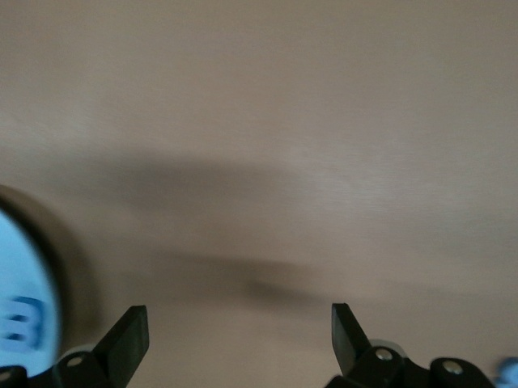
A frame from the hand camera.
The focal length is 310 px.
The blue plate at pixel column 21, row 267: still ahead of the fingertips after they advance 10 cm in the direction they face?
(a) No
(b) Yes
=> a
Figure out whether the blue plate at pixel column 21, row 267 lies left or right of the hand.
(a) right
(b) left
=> b
